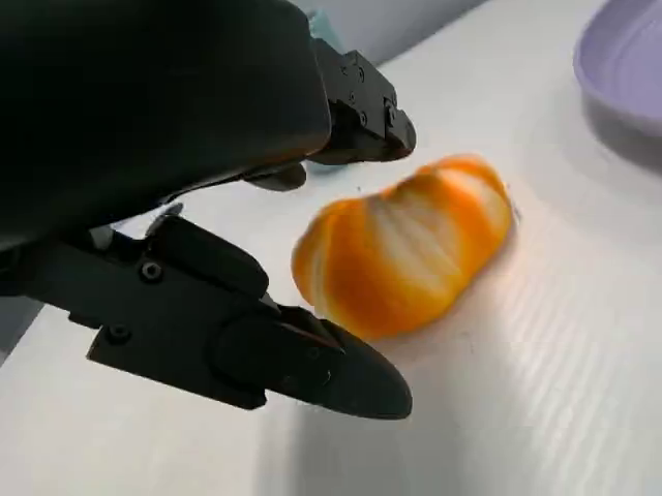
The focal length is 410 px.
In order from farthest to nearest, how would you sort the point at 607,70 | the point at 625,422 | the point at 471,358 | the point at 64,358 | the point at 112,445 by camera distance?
the point at 64,358, the point at 112,445, the point at 607,70, the point at 471,358, the point at 625,422

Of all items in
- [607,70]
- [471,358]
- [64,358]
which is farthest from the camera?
[64,358]

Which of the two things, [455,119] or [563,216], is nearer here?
[563,216]

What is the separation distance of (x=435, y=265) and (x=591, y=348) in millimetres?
58

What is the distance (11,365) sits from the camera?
462 mm

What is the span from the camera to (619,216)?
155mm

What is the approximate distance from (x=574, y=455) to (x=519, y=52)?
25.8cm

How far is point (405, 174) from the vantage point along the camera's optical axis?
26.1 cm

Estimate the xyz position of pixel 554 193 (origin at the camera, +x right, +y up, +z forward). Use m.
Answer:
(0.097, 0.025, 0.180)

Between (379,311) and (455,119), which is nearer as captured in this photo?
(379,311)

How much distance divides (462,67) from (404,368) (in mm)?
244

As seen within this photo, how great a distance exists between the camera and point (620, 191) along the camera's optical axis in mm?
162

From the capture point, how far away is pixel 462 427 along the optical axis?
0.455 feet

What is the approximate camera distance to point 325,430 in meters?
0.169

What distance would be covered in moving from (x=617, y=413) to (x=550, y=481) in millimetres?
27

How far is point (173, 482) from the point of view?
0.199 metres

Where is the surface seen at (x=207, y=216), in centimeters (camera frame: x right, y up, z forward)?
(-13.1, 3.4, 41.5)

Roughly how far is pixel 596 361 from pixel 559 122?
0.133 meters

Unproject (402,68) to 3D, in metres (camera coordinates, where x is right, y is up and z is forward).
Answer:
(0.061, 0.167, 0.373)

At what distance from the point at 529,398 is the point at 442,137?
176 millimetres

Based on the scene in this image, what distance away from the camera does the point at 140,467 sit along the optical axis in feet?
0.725

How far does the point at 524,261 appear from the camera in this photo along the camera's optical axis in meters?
0.167
